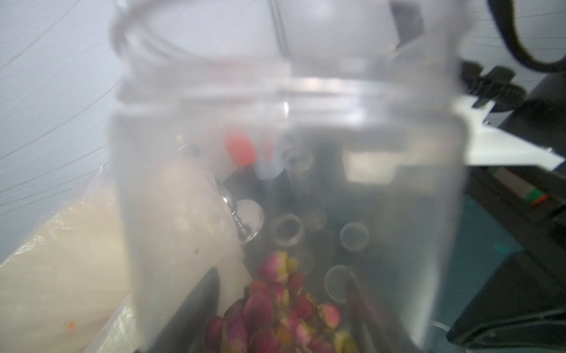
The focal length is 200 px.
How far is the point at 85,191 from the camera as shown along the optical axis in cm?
25.1

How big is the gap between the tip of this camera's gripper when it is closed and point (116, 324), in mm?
105

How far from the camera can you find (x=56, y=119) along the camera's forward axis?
38.5cm

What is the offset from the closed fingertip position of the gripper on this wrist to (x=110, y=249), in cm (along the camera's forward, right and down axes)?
(19.1, -24.5, 5.7)

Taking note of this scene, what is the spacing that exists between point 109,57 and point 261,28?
0.476m

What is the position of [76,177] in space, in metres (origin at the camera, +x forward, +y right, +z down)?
(0.423, -0.434, 0.014)

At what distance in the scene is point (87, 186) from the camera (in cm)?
25.3

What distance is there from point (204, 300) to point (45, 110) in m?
0.529

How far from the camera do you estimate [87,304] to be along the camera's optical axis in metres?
0.253

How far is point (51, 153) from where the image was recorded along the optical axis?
390 millimetres

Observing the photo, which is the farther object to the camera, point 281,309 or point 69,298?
point 69,298

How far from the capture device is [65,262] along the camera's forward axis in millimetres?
246

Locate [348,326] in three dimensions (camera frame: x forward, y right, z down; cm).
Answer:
(8.1, 2.8, 6.0)

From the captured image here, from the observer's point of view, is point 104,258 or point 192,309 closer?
point 192,309

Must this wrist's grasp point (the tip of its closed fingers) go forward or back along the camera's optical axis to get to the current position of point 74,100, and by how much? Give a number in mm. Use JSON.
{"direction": "forward", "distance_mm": 302}

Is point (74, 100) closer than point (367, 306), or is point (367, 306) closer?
point (367, 306)

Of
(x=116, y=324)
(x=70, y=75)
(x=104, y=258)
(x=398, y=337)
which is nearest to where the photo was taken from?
(x=398, y=337)

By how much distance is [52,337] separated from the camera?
0.701 ft

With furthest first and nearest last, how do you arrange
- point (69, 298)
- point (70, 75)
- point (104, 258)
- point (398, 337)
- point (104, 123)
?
1. point (104, 123)
2. point (70, 75)
3. point (104, 258)
4. point (69, 298)
5. point (398, 337)

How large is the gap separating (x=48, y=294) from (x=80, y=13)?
459mm

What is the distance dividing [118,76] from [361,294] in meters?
0.582

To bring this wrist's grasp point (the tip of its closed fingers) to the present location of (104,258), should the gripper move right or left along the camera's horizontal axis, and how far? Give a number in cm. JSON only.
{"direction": "left", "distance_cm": 24.8}

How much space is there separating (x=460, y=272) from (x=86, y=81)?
29.51 inches

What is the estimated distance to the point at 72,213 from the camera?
0.810 ft

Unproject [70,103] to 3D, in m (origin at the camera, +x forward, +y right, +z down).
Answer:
(0.394, -0.418, -0.125)

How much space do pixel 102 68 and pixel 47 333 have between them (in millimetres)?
438

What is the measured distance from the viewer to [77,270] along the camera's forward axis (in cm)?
25.5
